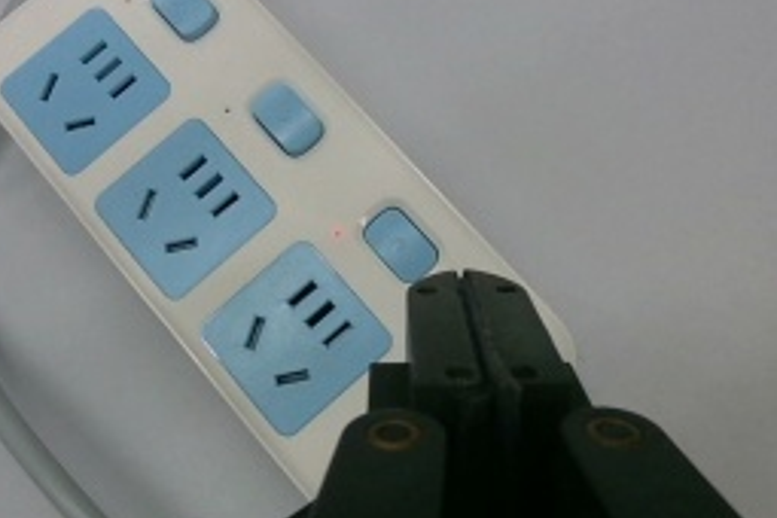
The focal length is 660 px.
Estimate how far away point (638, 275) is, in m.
0.180
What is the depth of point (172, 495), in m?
0.177
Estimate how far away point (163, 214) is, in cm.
15.9
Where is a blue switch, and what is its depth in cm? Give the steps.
Position in the image: (287, 120)
Endpoints: (269, 135), (304, 101)
Span in pixels = sqrt((304 - 269)^2 + (135 - 101)^2) = 49 px
Physical span ≈ 1.2 cm
Distance = focal length * physical span / span in pixels = 660 * 1.2 / 49 = 16.2 cm
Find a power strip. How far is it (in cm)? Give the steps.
Position in the image: (239, 187)
Endpoints: (132, 281), (336, 89)
Span in pixels = sqrt((336 - 132)^2 + (281 - 89)^2) = 280 px
Physical span ≈ 6.8 cm
Distance = focal length * physical span / span in pixels = 660 * 6.8 / 280 = 16.0 cm
